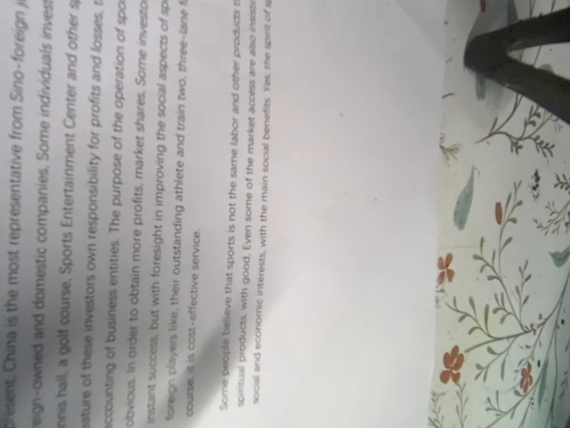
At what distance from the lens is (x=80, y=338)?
0.09 metres

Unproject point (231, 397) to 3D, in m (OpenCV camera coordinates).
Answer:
(-0.018, 0.058, 0.124)

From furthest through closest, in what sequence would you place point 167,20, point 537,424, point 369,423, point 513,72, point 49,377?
point 537,424 > point 513,72 > point 369,423 > point 167,20 > point 49,377

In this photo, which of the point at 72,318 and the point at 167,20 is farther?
the point at 167,20

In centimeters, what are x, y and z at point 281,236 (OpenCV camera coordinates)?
(-0.2, 0.8, 14.0)

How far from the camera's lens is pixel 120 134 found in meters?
0.10

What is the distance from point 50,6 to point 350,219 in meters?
0.12

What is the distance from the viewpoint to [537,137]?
0.876 ft

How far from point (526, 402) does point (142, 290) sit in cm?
25.1

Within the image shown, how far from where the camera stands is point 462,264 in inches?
8.50

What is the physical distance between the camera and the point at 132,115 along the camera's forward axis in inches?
4.19

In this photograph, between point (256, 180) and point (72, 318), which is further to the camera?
point (256, 180)

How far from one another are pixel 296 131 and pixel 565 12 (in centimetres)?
15.1

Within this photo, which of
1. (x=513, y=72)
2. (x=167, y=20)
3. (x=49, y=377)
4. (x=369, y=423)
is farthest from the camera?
(x=513, y=72)

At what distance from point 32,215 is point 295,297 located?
93 millimetres

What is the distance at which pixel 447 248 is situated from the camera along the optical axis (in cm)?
20.7

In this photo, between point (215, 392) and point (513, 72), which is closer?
point (215, 392)

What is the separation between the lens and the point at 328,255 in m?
0.15

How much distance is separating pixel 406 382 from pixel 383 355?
0.02 m

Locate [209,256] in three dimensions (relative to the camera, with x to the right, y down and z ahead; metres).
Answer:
(-0.025, 0.013, 0.120)

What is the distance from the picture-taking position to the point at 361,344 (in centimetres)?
16.6

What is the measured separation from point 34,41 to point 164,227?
57 mm

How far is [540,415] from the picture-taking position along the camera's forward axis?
0.879ft
